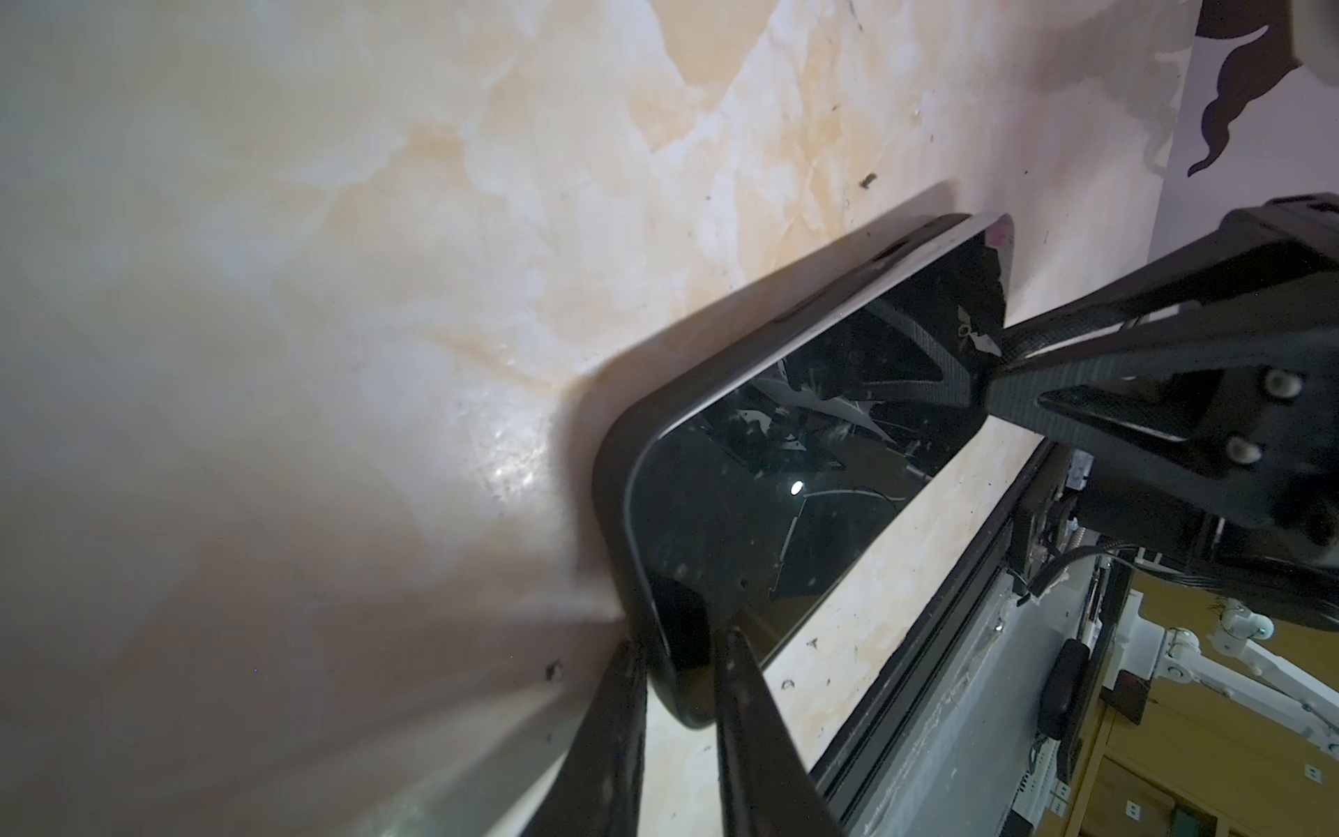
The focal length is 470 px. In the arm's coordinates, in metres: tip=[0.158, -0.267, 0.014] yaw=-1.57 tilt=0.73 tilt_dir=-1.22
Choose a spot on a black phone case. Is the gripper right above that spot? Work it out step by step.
Black phone case: at (616, 464)
Where the gripper would land: (673, 670)
Offset right in the image ≈ -0.011 m
Offset up in the image ≈ 0.043 m
Image right, in the arm's axes = (cos(yaw), sin(yaw)) = (cos(-1.57), sin(-1.57)) = (0.001, -1.000)
Image up, in the arm's axes = (-sin(yaw), cos(yaw)) = (1.000, 0.001)
Move = offset right × image right + offset up × image up = -0.011 × (0.001, -1.000) + 0.043 × (1.000, 0.001) = (0.043, 0.011) m
New position = tip + move = (0.158, -0.267) + (0.043, 0.011) = (0.201, -0.256) m
Distance to move = √(0.043² + 0.011²) = 0.044 m
Lined up (within 0.02 m)? 0.044 ≥ 0.02, so no
